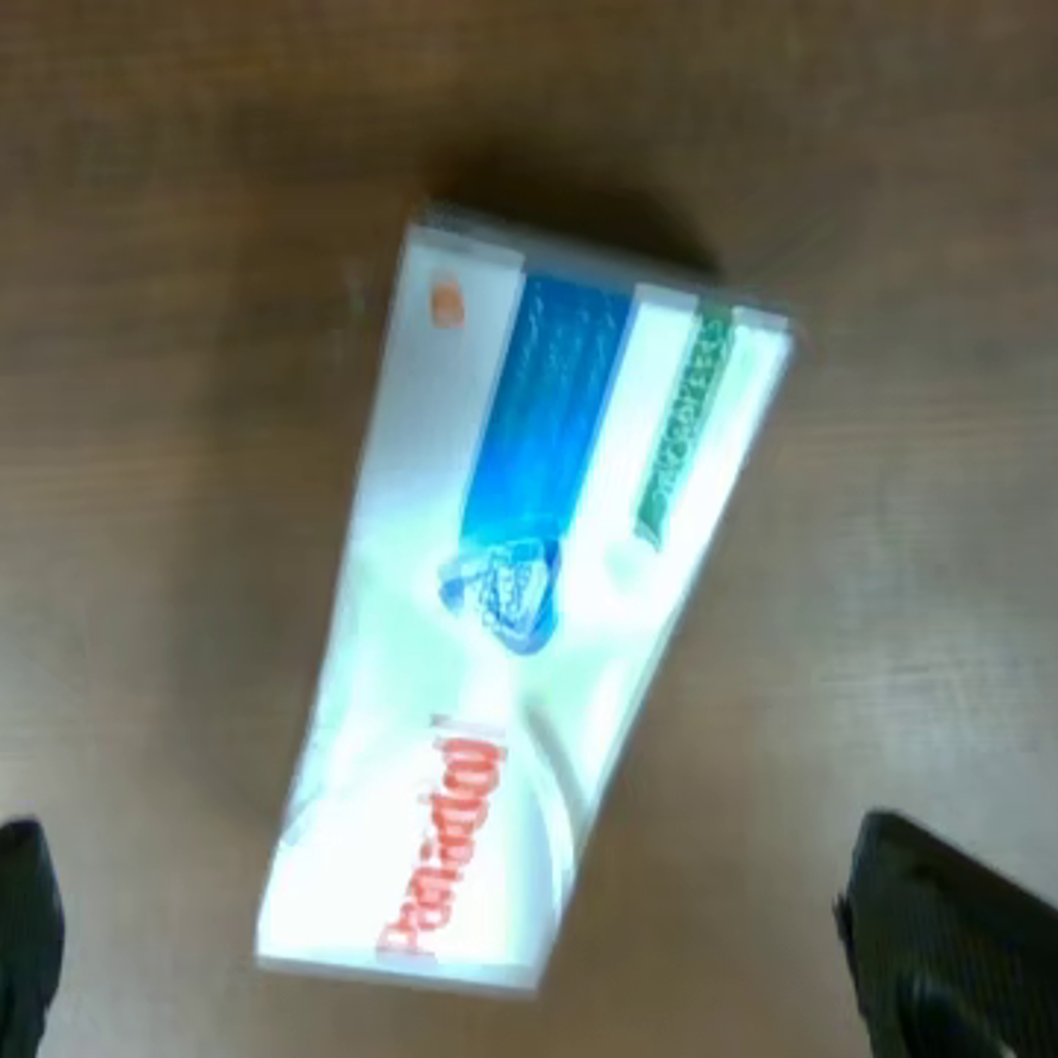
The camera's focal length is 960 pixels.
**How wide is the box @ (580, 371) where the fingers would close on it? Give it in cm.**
approximately 4.9 centimeters

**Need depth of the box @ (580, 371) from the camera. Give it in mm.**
approximately 122 millimeters

